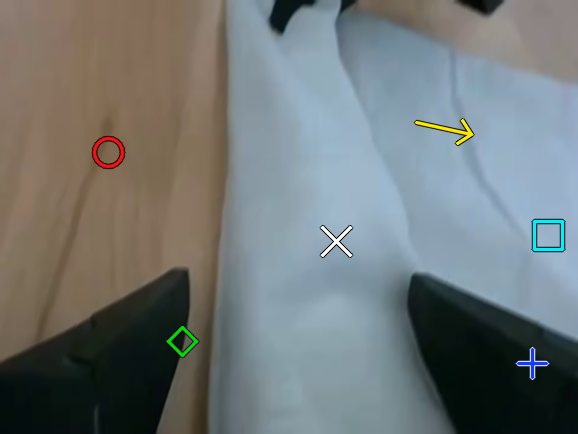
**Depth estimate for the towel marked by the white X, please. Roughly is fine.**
approximately 119 mm

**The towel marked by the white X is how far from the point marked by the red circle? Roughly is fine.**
approximately 76 mm

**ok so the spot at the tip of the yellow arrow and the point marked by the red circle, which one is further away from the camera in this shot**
the spot at the tip of the yellow arrow

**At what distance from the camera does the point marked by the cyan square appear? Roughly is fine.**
approximately 171 mm

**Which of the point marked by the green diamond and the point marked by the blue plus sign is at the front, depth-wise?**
the point marked by the blue plus sign

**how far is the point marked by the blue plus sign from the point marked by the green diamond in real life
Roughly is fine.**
approximately 74 mm

